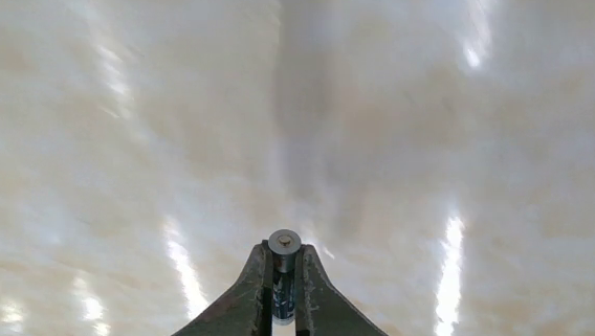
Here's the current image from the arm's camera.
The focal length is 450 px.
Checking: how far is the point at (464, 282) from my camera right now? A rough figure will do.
19 cm

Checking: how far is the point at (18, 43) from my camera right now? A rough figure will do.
16 cm

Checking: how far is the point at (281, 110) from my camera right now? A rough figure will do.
16 cm

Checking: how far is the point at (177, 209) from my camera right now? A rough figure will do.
19 cm

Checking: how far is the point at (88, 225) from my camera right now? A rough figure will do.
20 cm

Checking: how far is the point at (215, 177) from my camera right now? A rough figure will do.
18 cm

